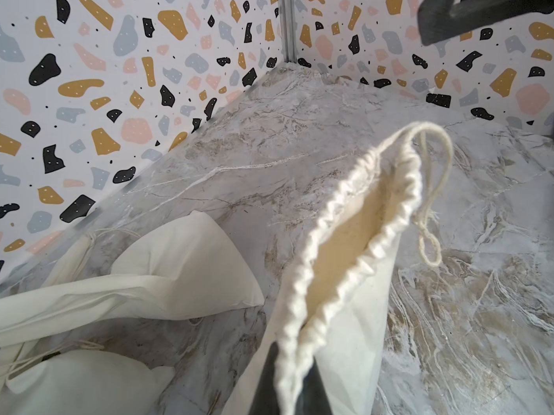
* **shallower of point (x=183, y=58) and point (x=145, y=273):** point (x=145, y=273)
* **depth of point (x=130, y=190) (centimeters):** 53
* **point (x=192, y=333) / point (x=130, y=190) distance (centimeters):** 30
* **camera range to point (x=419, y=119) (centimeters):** 56
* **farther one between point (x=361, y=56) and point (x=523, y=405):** point (x=361, y=56)
